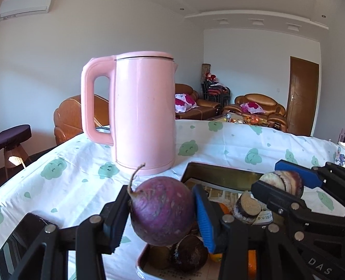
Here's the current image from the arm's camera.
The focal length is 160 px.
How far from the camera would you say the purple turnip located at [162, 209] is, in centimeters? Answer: 8.6
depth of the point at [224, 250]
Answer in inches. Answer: 2.4
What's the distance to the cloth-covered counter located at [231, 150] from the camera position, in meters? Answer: 0.396
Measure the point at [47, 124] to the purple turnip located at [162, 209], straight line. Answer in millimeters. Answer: 2350
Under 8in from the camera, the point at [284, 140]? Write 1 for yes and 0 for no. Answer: 0
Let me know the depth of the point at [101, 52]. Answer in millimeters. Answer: 2052
